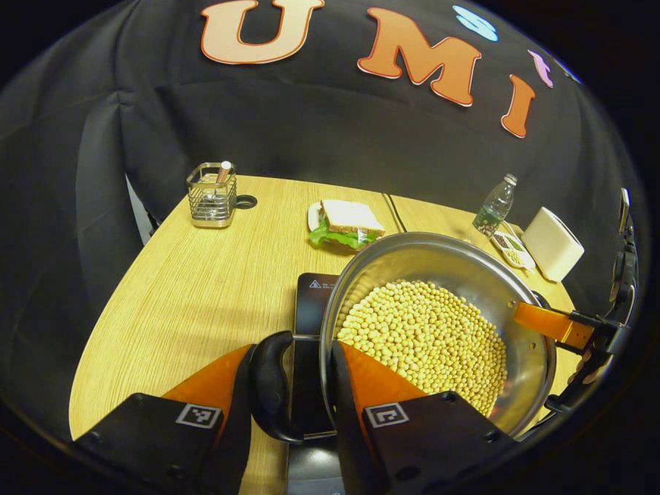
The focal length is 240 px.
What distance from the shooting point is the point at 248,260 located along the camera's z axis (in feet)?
1.133

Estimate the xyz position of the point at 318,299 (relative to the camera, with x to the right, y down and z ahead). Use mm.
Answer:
(-12, 67, 262)

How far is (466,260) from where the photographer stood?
237 mm

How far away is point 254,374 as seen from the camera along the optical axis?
0.319 feet

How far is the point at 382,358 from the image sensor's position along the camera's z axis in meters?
0.170

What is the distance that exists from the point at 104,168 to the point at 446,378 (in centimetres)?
77.0

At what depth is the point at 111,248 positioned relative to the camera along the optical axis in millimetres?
425

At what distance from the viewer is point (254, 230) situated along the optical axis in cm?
40.2

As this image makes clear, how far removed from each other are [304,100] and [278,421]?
2.124ft

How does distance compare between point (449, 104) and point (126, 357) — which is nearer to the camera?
point (126, 357)

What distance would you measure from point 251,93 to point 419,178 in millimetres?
555

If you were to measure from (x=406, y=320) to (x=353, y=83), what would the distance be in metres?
0.589

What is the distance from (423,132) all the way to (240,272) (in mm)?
623

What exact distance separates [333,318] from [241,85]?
621mm

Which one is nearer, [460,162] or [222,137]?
[222,137]

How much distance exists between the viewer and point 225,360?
0.104 meters

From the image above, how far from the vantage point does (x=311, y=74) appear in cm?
42.5

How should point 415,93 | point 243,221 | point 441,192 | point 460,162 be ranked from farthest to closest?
point 441,192, point 460,162, point 415,93, point 243,221

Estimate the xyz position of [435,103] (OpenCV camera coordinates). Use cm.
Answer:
(31.8, -44.6, 48.9)

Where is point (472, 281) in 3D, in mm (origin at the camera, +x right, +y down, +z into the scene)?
(175, 45, 245)

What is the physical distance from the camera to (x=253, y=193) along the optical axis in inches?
19.83

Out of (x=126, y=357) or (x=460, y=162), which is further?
(x=460, y=162)

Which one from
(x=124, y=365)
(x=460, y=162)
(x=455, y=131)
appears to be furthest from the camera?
(x=460, y=162)
